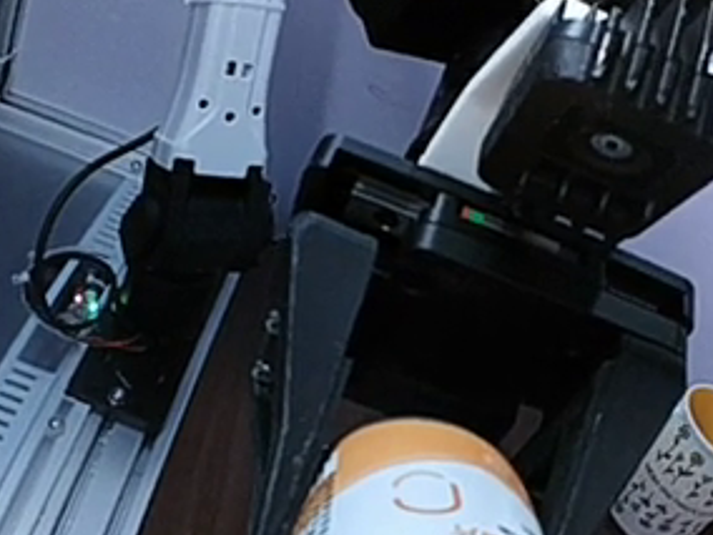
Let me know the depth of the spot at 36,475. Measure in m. 0.482 m.
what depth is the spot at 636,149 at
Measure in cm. 13.3 cm.
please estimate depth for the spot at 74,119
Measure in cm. 76.0 cm.
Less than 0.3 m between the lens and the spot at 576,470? Yes.
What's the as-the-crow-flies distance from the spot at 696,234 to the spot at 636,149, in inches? 26.7 in.
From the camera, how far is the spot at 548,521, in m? 0.165 m.
